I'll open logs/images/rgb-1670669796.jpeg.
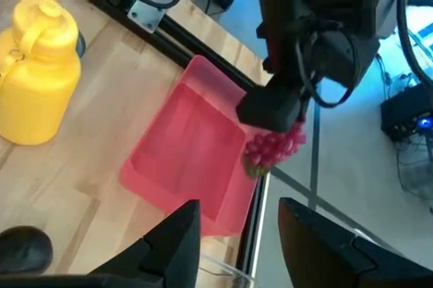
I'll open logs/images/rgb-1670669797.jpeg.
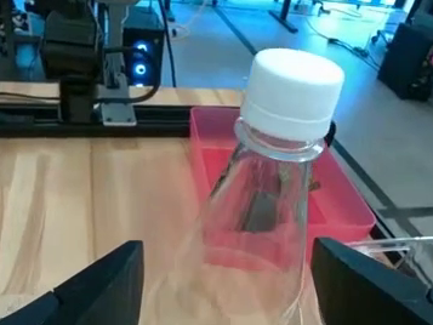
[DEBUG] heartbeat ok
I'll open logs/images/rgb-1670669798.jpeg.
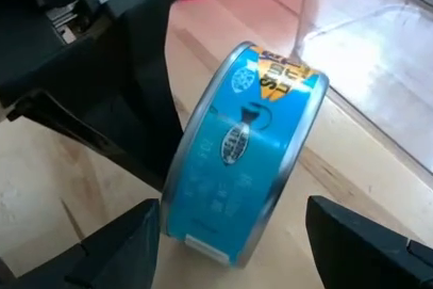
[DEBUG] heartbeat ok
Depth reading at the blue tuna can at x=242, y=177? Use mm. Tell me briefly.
Estimated at 103 mm.
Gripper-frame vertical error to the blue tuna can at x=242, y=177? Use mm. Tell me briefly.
Just 14 mm up.
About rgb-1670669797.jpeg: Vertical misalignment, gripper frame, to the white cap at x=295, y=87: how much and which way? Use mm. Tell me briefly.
That's 44 mm up, gripper frame.
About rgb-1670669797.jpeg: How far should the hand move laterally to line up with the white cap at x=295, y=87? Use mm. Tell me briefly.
That's 17 mm right.
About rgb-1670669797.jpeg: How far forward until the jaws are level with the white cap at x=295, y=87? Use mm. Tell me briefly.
Approximately 22 mm.
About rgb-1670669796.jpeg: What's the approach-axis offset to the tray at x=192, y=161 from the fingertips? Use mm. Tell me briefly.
It's 376 mm.
